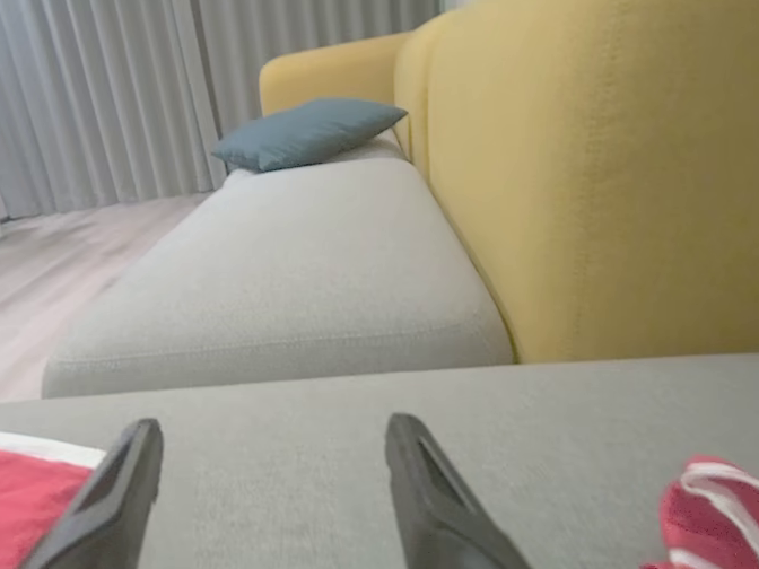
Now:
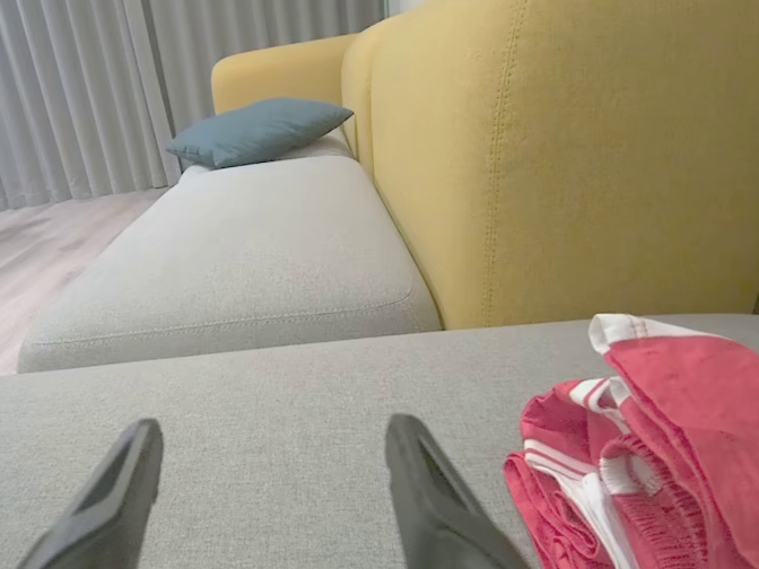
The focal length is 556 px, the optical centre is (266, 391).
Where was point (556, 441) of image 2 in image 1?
[712, 552]
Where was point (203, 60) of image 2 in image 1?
[252, 63]
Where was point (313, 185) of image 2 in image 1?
[364, 190]
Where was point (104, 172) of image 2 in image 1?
[151, 176]
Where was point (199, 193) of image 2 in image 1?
[242, 198]
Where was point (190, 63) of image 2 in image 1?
[238, 67]
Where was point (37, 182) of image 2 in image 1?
[85, 186]
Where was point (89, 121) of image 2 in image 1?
[137, 125]
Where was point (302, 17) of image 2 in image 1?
[352, 19]
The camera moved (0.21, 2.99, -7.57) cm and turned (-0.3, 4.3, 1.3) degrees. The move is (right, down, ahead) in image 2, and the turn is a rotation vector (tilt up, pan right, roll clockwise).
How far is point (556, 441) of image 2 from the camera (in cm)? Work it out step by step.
Same point in image 1: (712, 552)
Lens distortion: too large to triangulate
Estimated depth ≈ 29.2 cm
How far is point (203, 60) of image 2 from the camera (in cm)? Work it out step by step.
Same point in image 1: (252, 63)
Lens distortion: small
Corrected for the turn = (252, 63) rotated by (0.3, -4.3, -1.3) degrees = (202, 58)
Parallax in y = 58 - 60 = -2 px, too small to triangulate
Estimated depth ≈ 335.7 cm
